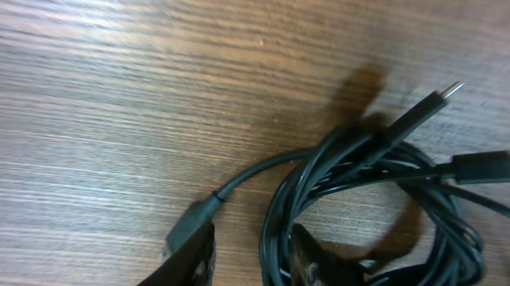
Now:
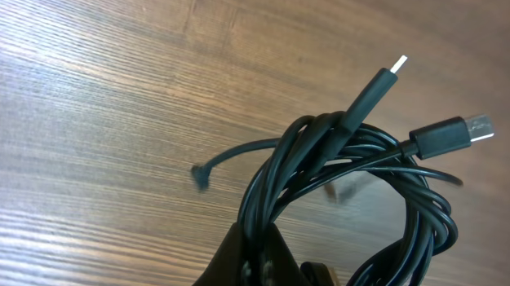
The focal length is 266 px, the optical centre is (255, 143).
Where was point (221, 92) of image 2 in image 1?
[277, 30]
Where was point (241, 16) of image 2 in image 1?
out of view
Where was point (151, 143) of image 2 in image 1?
[143, 155]
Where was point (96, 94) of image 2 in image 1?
[11, 69]
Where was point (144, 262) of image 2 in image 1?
out of view
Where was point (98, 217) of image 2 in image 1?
[86, 275]
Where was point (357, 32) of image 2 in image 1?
out of view
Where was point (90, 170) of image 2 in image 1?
[51, 210]
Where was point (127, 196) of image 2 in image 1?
[124, 246]
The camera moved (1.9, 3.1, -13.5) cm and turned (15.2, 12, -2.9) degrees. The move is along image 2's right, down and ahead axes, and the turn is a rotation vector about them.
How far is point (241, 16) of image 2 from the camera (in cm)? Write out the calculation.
In image 1: out of view, so can't triangulate
Depth ≈ 24.2 cm
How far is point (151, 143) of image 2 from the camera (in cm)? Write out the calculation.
In image 1: (143, 155)
Lens distortion: small
Corrected for the turn = (143, 155) rotated by (-15.2, -12, 2.9) degrees = (59, 226)
Parallax in x = 59 − 151 = -92 px
Pixels from centre = 59 − 255 = -196 px
Depth = (focal length × move right − pixels from centre × move ahead) / parallax = (266 × 1.9 − (-196) × (-13.5)) / (-92) = (505.4 − 2646) / (-92) = -2140.6 / (-92) = 23.3 cm
